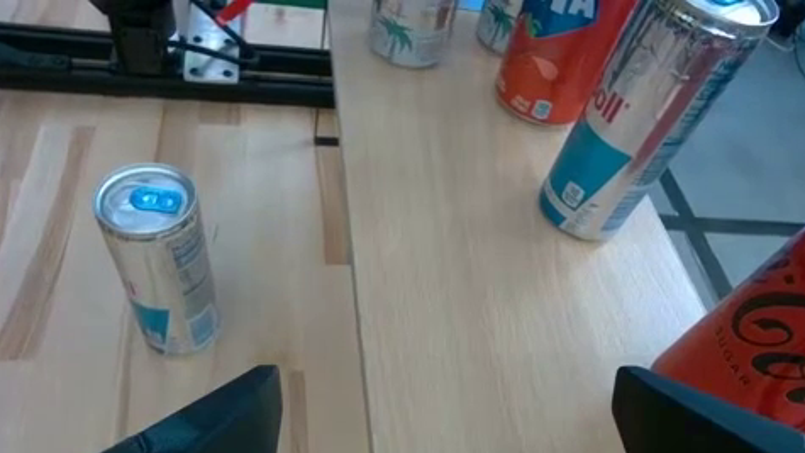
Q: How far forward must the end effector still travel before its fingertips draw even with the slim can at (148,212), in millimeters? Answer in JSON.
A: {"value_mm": 193}
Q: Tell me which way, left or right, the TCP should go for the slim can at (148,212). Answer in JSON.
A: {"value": "left"}
